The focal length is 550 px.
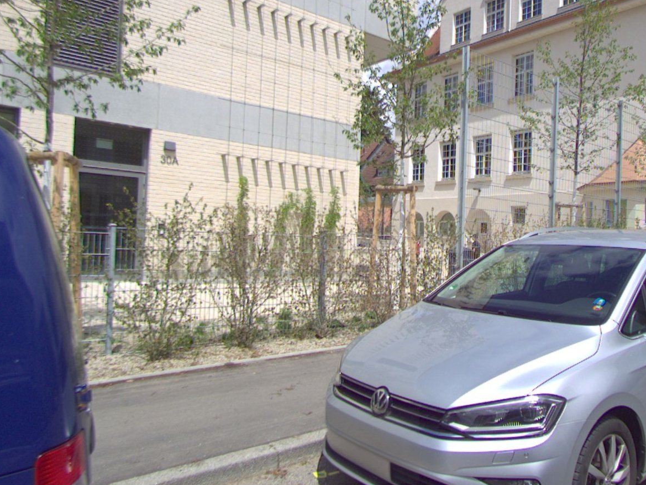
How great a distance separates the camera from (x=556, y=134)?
26.6 m

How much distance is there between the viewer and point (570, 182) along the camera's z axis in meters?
25.8

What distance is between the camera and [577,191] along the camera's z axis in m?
24.8

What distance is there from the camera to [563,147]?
1032 inches

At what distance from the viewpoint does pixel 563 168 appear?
26266 millimetres

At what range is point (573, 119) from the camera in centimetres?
2506

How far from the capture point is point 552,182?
2676cm
